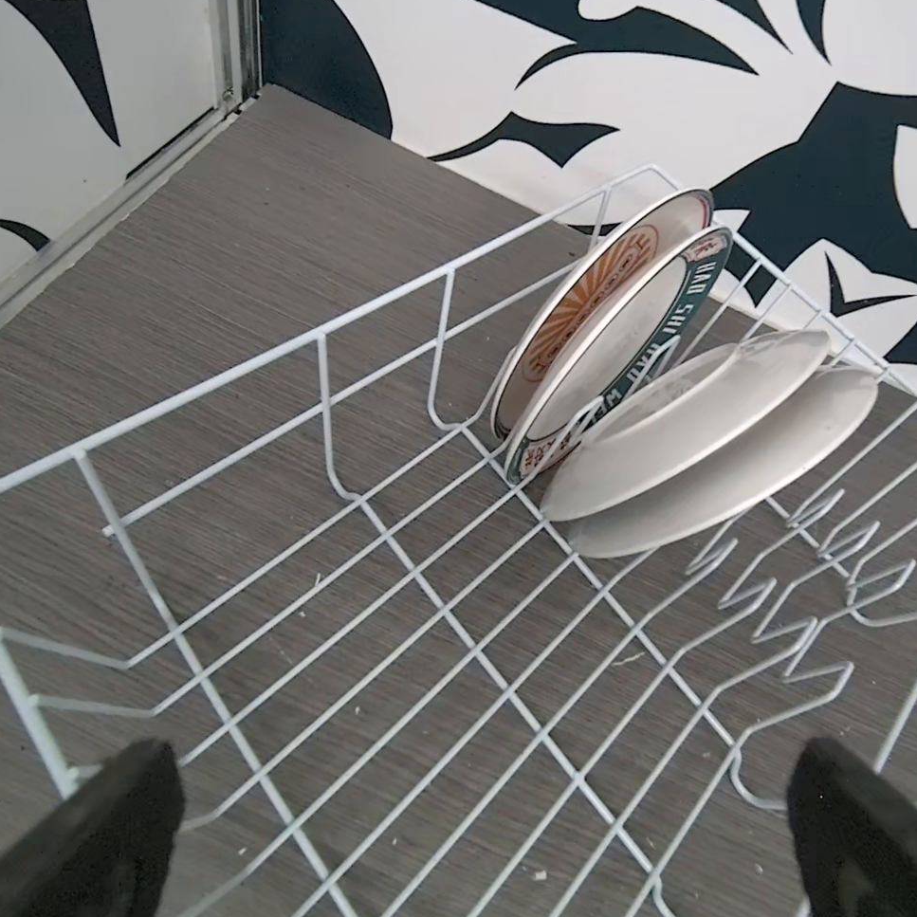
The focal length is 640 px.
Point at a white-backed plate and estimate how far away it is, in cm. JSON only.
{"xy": [714, 396], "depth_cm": 30.6}
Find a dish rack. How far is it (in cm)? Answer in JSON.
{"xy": [486, 732], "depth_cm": 33.5}
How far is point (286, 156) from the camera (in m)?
0.54
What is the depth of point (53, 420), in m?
0.37
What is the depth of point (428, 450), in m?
0.42
